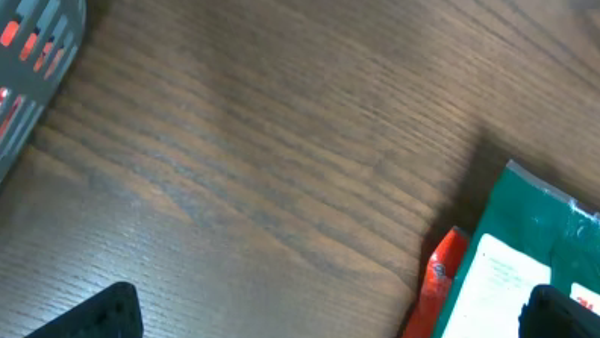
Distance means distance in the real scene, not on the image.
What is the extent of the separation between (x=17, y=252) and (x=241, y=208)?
117mm

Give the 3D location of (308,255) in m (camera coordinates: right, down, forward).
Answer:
(0.006, 0.051, 0.301)

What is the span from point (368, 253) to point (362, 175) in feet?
0.162

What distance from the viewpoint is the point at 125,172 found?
0.276 meters

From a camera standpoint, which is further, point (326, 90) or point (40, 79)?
point (326, 90)

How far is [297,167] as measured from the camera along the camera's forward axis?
29.9 cm

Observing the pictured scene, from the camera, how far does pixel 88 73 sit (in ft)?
0.890

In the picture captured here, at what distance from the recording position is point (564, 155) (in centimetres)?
34.8

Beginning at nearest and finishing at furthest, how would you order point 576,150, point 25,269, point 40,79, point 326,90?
point 40,79 < point 25,269 < point 326,90 < point 576,150

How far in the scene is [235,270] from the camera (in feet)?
0.953

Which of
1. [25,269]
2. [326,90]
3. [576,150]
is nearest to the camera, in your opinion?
[25,269]

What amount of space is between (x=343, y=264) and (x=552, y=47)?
220 mm

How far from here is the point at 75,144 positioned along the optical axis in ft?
0.885

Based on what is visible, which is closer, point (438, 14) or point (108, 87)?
point (108, 87)

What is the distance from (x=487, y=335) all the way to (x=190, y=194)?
184 millimetres

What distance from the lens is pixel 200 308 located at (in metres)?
0.286

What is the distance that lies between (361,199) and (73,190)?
0.164m

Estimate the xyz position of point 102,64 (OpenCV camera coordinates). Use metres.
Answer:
(-0.108, -0.058, 0.273)

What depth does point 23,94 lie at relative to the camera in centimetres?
18.0

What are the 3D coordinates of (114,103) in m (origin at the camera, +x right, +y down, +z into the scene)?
(-0.102, -0.036, 0.275)

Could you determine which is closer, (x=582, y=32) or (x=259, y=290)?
(x=259, y=290)

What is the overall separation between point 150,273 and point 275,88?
12.6 cm

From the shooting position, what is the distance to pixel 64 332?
0.076 m
